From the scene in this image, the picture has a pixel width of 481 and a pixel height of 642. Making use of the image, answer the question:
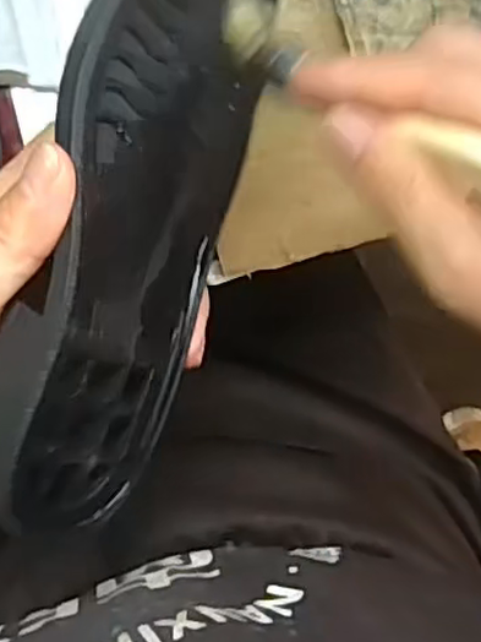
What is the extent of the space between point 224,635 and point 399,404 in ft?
0.943

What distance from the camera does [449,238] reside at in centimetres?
22.4

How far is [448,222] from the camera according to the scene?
0.732 ft

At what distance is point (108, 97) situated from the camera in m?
0.226

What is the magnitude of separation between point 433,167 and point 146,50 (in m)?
0.092

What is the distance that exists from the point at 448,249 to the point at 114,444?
116mm

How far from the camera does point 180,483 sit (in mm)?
352

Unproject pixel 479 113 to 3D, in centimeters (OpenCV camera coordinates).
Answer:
(6.3, -5.5, 21.1)

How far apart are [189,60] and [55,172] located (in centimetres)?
7.1

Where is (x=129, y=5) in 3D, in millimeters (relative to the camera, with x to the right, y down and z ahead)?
(-33, -94, 226)

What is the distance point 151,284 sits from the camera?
0.794 ft

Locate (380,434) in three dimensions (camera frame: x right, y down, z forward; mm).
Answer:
(76, 61, 449)

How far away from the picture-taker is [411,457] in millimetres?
446

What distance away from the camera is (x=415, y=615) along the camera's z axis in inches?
9.79

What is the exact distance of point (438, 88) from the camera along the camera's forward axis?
21.5cm

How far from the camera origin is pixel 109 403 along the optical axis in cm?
23.9

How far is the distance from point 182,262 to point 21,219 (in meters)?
0.061
